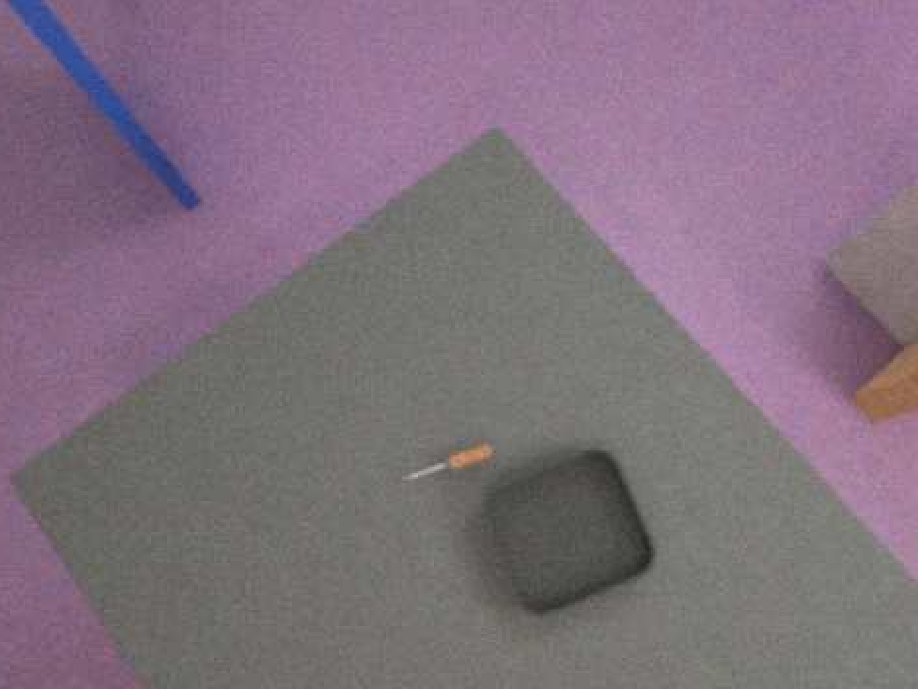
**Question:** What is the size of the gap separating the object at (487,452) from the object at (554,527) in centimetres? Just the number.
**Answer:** 4.4

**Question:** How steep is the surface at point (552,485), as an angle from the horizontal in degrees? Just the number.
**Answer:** 0

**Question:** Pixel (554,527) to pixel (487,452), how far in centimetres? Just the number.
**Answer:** 15.1

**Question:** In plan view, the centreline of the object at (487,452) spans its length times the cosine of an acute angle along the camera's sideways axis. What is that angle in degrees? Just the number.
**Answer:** 18

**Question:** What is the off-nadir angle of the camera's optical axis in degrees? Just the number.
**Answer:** 16

